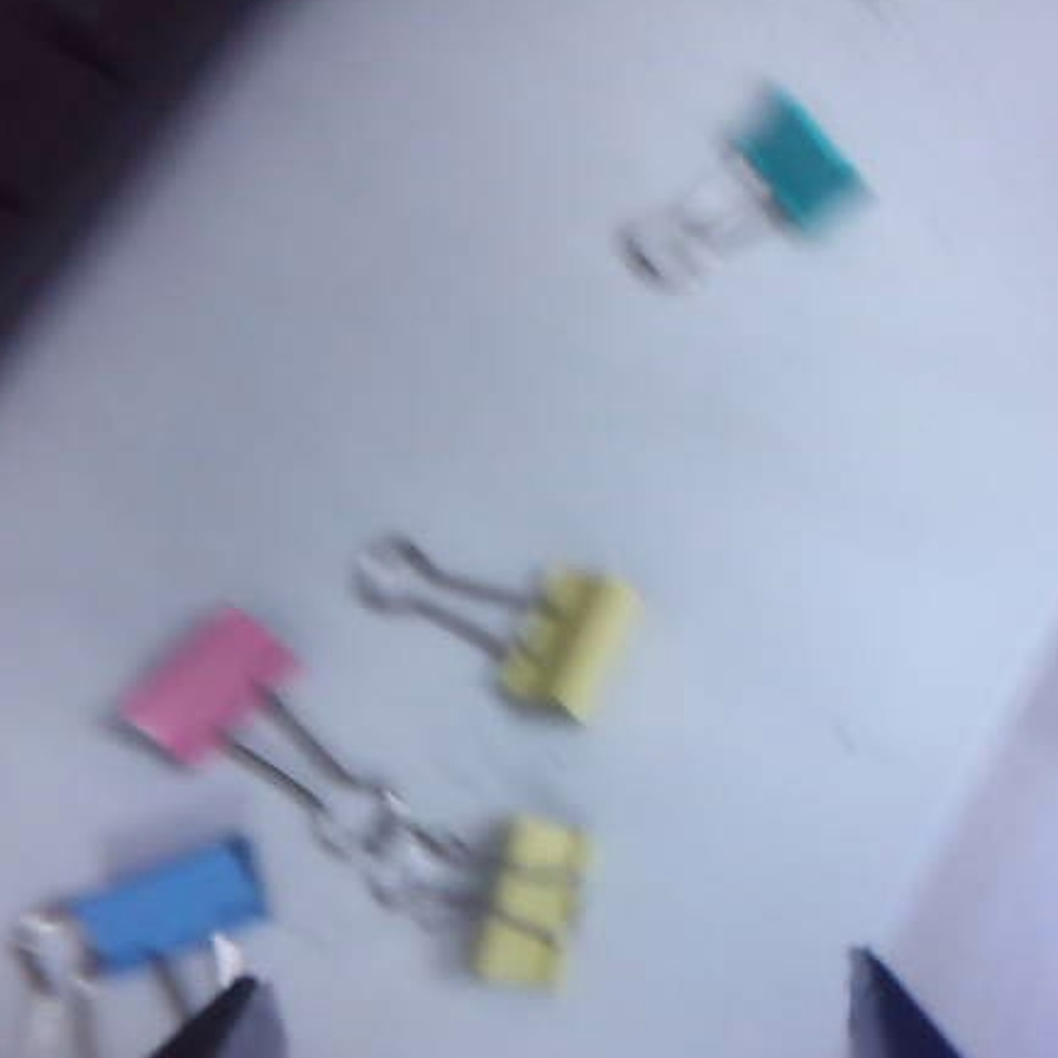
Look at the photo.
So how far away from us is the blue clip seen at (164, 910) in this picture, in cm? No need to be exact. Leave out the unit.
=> 18
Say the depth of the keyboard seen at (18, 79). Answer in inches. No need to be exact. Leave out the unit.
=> 8
